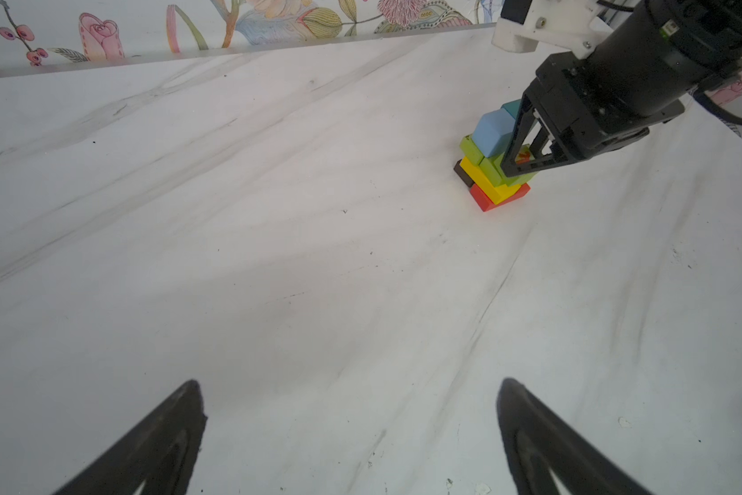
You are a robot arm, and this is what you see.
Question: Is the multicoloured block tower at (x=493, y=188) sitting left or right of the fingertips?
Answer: My answer: right.

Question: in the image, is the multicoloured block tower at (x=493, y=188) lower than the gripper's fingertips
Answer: No.

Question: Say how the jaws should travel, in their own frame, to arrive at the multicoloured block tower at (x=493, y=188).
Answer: You'd move 6.1 in to the right, 0.8 in down and 9.4 in forward.

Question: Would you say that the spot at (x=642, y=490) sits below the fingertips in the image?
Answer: Yes.

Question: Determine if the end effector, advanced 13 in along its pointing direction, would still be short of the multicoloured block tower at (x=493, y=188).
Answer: no

